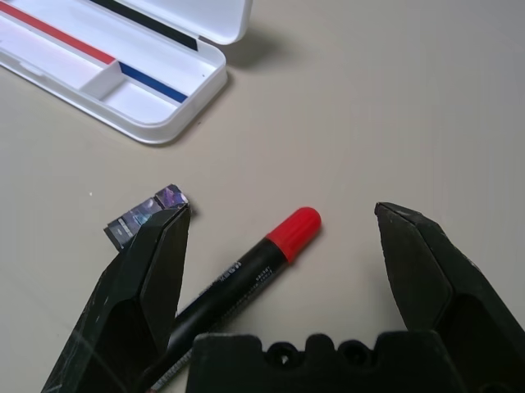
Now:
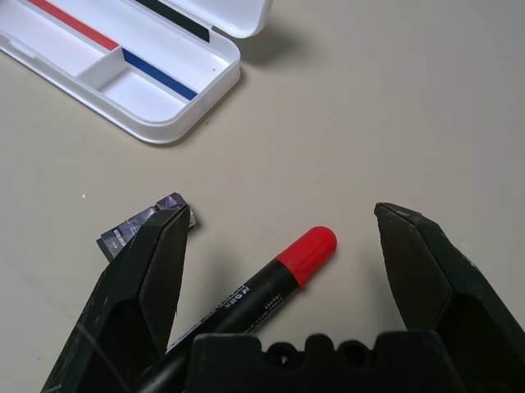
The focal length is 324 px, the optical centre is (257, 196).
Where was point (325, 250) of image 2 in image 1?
[311, 227]
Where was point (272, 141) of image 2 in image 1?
[259, 134]
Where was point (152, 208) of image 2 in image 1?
[152, 199]
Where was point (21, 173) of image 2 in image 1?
[34, 176]
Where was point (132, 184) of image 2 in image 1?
[133, 181]
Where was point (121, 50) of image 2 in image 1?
[118, 63]
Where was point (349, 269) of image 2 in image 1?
[335, 244]
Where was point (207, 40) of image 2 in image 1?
[195, 49]
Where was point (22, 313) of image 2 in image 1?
[40, 296]
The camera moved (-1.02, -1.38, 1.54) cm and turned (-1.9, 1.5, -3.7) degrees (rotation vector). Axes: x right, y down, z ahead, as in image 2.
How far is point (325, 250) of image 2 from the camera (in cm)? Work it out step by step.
In image 1: (311, 227)
Lens distortion: small
Corrected for the turn = (311, 227) rotated by (1.9, -1.5, 3.7) degrees = (300, 219)
Shift in y = 219 - 250 = -31 px
Pixels from centre = 219 - 196 = 23 px
Depth = (focal length · move down - pixels from centre · move ahead) / shift = (324 · (-1.38) - 23 · 1.54) / (-31) = (-447.12 - 35.42) / (-31) = -482.54 / (-31) = 15.6 cm
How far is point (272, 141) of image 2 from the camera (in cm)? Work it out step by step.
In image 1: (259, 134)
Lens distortion: small
Corrected for the turn = (259, 134) rotated by (1.9, -1.5, 3.7) degrees = (255, 123)
Shift in y = 123 - 141 = -18 px
Pixels from centre = 123 - 196 = -73 px
Depth = (focal length · move down - pixels from centre · move ahead) / shift = (324 · (-1.38) - (-73) · 1.54) / (-18) = (-447.12 - (-112.42)) / (-18) = -334.7 / (-18) = 18.6 cm
